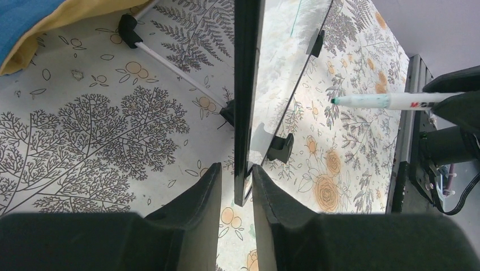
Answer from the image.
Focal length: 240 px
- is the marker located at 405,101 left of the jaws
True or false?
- false
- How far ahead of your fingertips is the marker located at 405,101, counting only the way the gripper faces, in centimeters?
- 2.0 centimeters
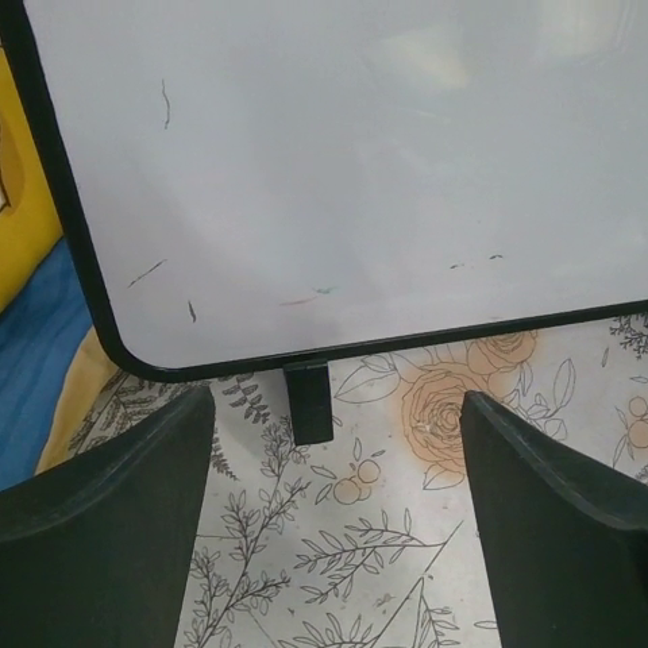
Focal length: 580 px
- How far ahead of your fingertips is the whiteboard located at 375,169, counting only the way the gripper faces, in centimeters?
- 5.0 centimeters
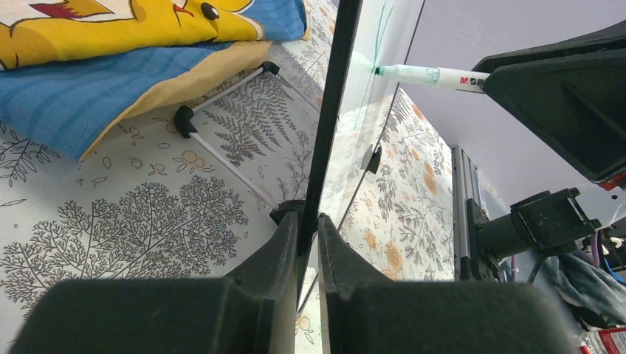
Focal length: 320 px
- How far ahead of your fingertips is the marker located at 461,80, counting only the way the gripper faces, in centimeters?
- 5.7 centimeters
